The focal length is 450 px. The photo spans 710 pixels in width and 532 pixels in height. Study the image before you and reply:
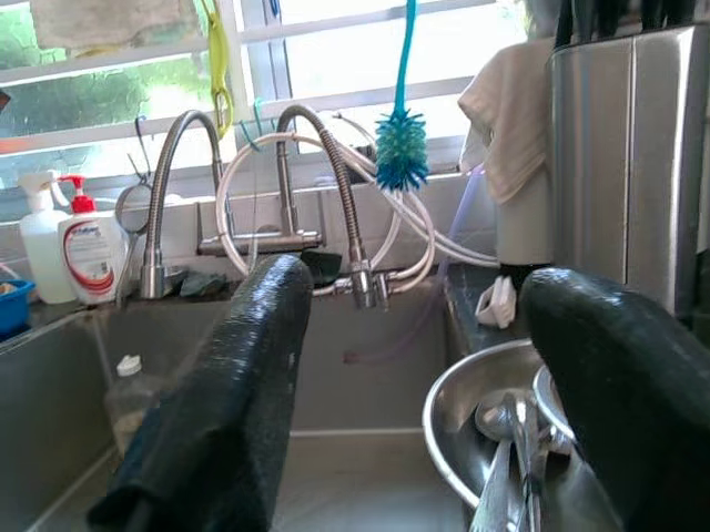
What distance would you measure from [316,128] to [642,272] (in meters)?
0.352

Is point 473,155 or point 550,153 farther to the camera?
point 473,155

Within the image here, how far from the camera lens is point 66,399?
0.599 m

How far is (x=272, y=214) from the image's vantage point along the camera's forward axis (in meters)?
0.660

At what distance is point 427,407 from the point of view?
23.2cm

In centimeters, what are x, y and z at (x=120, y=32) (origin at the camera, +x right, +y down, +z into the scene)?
(-35.6, -34.1, 67.8)

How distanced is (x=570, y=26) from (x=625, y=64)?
76mm

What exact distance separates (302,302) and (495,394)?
210mm

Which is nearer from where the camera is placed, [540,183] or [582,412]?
[582,412]

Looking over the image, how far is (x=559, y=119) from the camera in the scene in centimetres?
37.6

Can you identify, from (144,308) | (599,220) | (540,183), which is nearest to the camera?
(599,220)

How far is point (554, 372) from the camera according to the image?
88 millimetres

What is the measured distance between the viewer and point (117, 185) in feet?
2.534

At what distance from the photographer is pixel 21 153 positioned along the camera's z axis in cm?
70.9

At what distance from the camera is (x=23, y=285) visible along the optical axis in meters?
0.609

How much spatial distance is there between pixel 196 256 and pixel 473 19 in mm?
524

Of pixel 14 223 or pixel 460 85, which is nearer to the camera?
pixel 460 85

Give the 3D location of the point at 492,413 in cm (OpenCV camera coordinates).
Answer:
(7.4, 8.4, 24.2)

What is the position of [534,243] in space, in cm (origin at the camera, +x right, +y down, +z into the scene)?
(19.1, -1.6, 48.0)

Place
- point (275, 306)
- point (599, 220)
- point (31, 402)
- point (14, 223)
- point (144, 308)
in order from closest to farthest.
point (275, 306), point (599, 220), point (31, 402), point (144, 308), point (14, 223)

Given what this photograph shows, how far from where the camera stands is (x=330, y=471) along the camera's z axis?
58.9cm

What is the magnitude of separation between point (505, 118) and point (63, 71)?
2.238 feet

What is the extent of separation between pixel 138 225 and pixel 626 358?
69.7 centimetres
